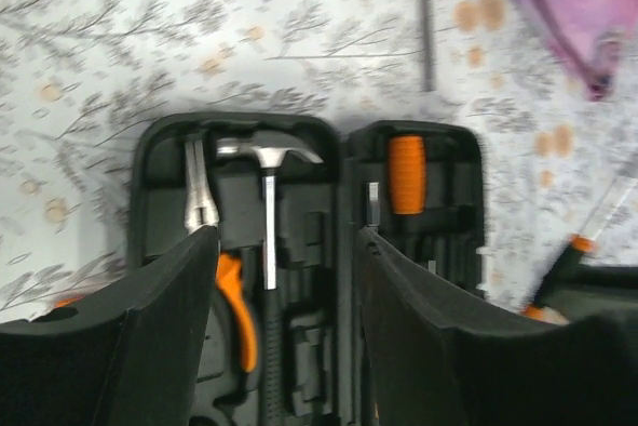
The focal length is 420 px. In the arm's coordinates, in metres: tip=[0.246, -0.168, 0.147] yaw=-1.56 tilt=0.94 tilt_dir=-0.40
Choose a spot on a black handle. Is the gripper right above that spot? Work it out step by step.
Black handle: pixel (272, 377)
Spot straight below the gripper: (191, 206)
Error right in the picture ≈ 0.055 m
Error up in the picture ≈ -0.120 m
Picture right, in the arm's axes = (cos(yaw), sin(yaw)) = (cos(-1.56), sin(-1.56)) = (0.011, -1.000)
Picture up, in the arm's axes = (-sin(yaw), cos(yaw)) = (1.000, 0.011)
Move = error right * picture right + error up * picture up = 0.055 * (0.011, -1.000) + (-0.120) * (1.000, 0.011) = (-0.119, -0.056) m
New position = tip + move = (0.246, -0.168) + (-0.119, -0.056) = (0.127, -0.224) m
Distance to move = sqrt((-0.119)^2 + (-0.056)^2) = 0.132 m
Lined up (within 0.02 m)? 0.132 >= 0.02, so no
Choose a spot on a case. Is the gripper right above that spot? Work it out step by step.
Case: pixel (320, 198)
Spot straight below the gripper: (191, 206)
Error right in the picture ≈ 0.089 m
Error up in the picture ≈ 0.002 m
Picture right, in the arm's axes = (cos(yaw), sin(yaw)) = (cos(-1.56), sin(-1.56)) = (0.011, -1.000)
Picture up, in the arm's axes = (-sin(yaw), cos(yaw)) = (1.000, 0.011)
Move = error right * picture right + error up * picture up = 0.089 * (0.011, -1.000) + 0.002 * (1.000, 0.011) = (0.003, -0.089) m
New position = tip + move = (0.246, -0.168) + (0.003, -0.089) = (0.249, -0.257) m
Distance to move = sqrt(0.003^2 + (-0.089)^2) = 0.089 m
Lined up (within 0.02 m)? 0.089 >= 0.02, so no
